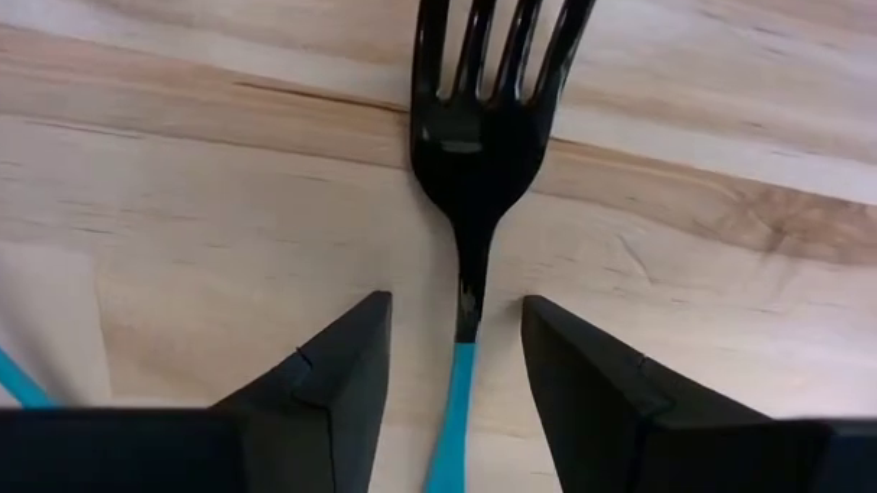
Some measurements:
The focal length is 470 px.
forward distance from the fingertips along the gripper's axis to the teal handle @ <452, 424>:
1.0 cm
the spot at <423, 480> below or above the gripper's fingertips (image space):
below
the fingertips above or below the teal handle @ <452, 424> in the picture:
above
